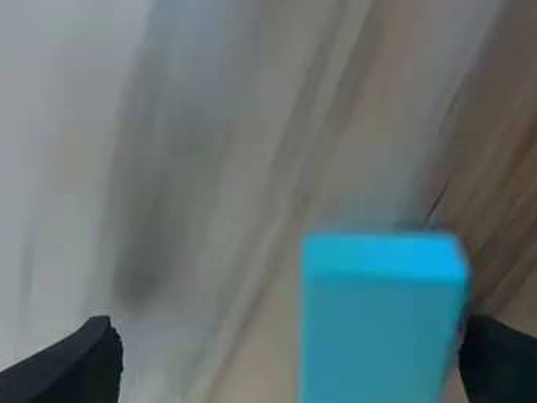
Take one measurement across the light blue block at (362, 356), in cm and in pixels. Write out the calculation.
Actual size ≈ 2.9 cm
Opposite edges: (298, 355), (451, 359)
Apparent size = √((451 − 298)² + (359 − 355)²) = 153 px
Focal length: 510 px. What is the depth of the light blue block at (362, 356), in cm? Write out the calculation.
Depth = focal length × actual size ÷ apparent size = 510 × 2.9 ÷ 153 = 9.7 cm
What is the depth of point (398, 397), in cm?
10.3
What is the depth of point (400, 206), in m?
0.098
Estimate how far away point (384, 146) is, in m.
0.092
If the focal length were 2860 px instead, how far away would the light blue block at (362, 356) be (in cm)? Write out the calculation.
Depth = focal length × actual size ÷ apparent size = 2860 × 2.9 ÷ 153 = 54.2 cm
